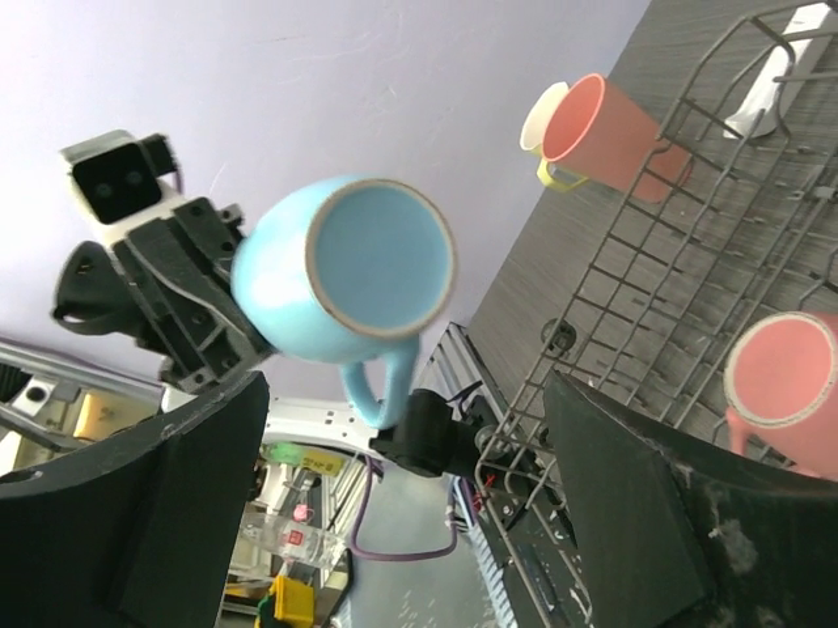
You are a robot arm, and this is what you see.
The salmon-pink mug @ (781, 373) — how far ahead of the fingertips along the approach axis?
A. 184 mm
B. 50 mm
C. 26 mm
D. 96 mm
B. 50 mm
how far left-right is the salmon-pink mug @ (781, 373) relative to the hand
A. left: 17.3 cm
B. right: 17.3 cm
B. right: 17.3 cm
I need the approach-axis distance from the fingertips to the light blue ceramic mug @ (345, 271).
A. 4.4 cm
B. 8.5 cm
A. 4.4 cm
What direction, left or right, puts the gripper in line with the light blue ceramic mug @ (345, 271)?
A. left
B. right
A. left
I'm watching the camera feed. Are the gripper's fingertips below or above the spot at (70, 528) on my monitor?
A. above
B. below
A. above
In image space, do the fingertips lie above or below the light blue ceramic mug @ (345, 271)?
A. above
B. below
B. below
